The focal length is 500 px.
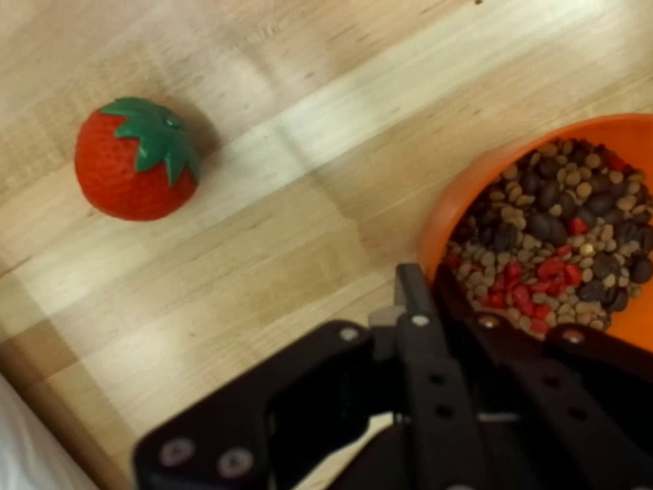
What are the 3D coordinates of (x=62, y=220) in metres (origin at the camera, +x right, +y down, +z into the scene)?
(-0.118, -0.011, 0.226)

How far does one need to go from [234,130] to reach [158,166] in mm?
43

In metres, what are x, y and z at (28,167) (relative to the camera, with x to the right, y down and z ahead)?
(-0.128, -0.033, 0.218)

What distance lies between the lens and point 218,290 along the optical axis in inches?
9.14

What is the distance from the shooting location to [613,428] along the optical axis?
8.2cm

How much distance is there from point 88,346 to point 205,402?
0.179m

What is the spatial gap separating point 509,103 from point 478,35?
0.094 feet

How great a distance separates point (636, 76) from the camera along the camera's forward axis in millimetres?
189

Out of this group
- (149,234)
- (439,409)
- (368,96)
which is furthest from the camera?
(149,234)

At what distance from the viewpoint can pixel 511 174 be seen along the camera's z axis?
186 millimetres

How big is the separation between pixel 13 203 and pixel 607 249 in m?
0.250

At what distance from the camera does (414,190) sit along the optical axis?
0.688 feet

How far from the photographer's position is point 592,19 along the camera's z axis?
18.4cm

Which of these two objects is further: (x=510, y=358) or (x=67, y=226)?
(x=67, y=226)

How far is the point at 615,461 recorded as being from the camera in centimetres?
7.3

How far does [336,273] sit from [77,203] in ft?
0.388

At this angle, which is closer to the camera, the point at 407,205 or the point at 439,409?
the point at 439,409

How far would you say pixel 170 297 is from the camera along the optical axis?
23.5 cm

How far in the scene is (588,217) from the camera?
185mm

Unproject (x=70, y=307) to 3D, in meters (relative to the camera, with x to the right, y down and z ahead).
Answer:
(-0.122, 0.030, 0.240)

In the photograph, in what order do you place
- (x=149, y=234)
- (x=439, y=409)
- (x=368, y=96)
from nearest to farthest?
(x=439, y=409)
(x=368, y=96)
(x=149, y=234)

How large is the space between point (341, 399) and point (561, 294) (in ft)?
0.387
